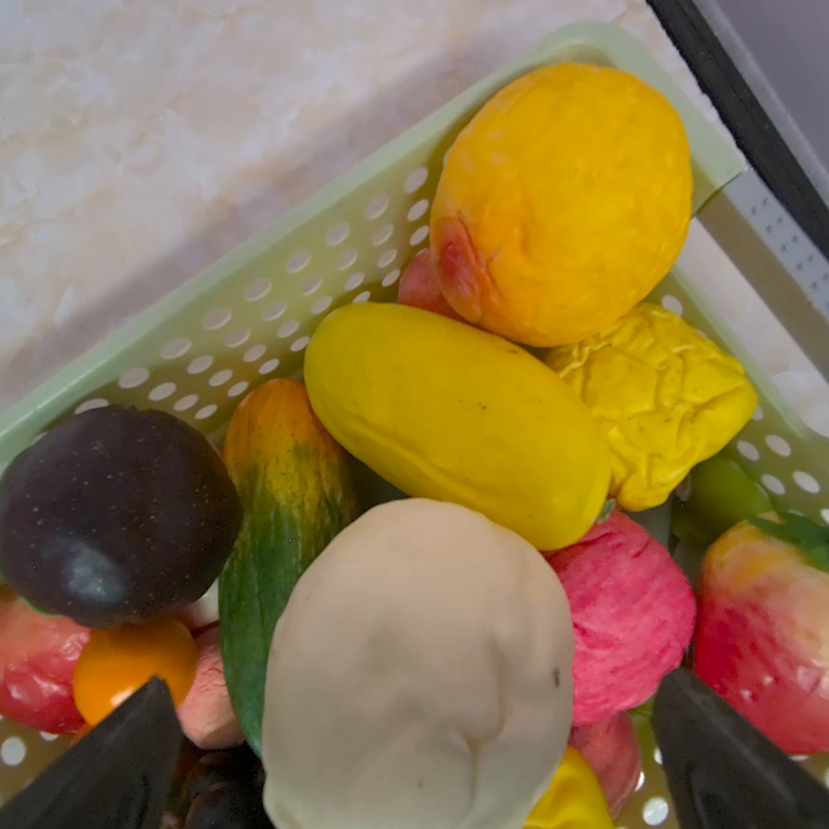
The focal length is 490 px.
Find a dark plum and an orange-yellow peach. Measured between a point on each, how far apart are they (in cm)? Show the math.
Dark plum: at (114, 511), depth ≈ 12.3 cm
Orange-yellow peach: at (563, 206), depth ≈ 12.1 cm
Offset across the image ≈ 13.2 cm
Depth offset = 12.3 - 12.1 = 0.2 cm
Straight-line distance = √(offset across the image² + depth offset²) = √(13.2² + 0.2²) = 13.2 cm
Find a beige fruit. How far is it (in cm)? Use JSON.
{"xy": [418, 762], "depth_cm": 8.8}
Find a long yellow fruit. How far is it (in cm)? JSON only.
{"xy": [457, 426], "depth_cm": 13.3}
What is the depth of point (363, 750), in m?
0.090
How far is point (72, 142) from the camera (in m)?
0.237
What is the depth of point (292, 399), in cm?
18.0
